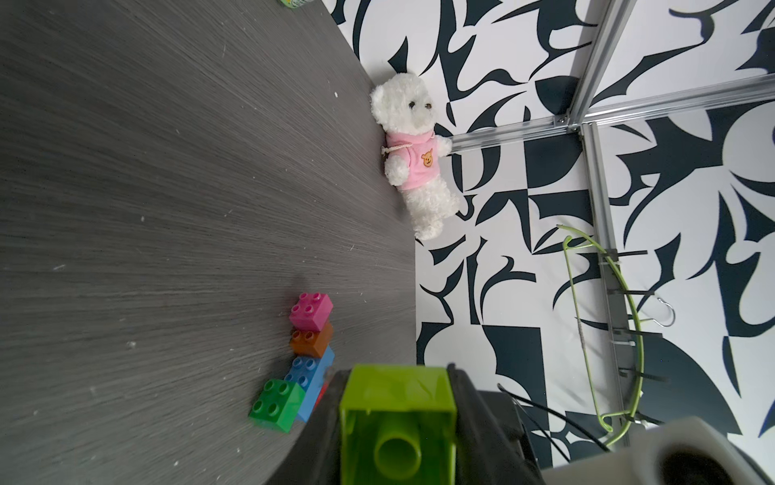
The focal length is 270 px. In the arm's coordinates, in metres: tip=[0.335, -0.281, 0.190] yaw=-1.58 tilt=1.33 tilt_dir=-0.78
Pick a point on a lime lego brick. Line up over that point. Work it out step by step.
Lime lego brick: at (398, 395)
Going straight down, the gripper lands at: (103, 365)
Error right in the picture ≈ -0.019 m, after correcting for the viewing angle (in raw pixels, the point is right of the landing spot)
Error up in the picture ≈ 0.002 m
Picture right, in the arm's axes = (cos(yaw), sin(yaw)) = (cos(-1.58), sin(-1.58)) = (-0.009, -1.000)
Picture up, in the arm's axes = (-sin(yaw), cos(yaw)) = (1.000, -0.009)
Move = error right × picture right + error up × picture up = -0.019 × (-0.009, -1.000) + 0.002 × (1.000, -0.009) = (0.002, 0.019) m
Goal = tip + move = (0.335, -0.281) + (0.002, 0.019) = (0.337, -0.262) m
Distance to move = √(0.002² + 0.019²) = 0.019 m
Lined up already (within 0.02 m)? 0.019 < 0.02, so yes
